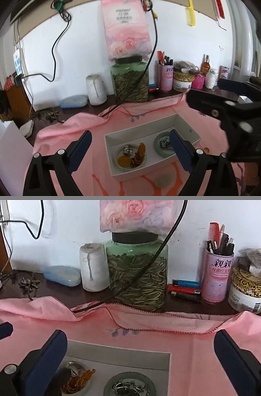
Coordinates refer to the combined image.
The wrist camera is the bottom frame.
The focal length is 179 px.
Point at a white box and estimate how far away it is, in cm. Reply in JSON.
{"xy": [141, 355], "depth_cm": 23.4}
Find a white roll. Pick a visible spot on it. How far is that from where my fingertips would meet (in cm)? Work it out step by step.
Where the fingertips would meet: at (141, 331), depth ≈ 12.9 cm
White roll: at (94, 268), depth ≈ 42.6 cm
Forward = object depth − fingertip depth = 42.6 − 12.9 = 29.7 cm
Right of the fingertips ≈ -11.3 cm
Down from the fingertips ≈ -6.9 cm
Straight-line distance = √(forward² + right² + down²) = √(29.7² + (-11.3)² + (-6.9)²) = 32.5 cm
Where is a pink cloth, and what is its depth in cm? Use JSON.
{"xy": [214, 368], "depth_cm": 23.9}
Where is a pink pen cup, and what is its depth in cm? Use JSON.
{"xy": [217, 277], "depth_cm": 35.7}
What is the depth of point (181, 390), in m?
0.213
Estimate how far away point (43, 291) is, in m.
0.469
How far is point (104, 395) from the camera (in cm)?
20.8
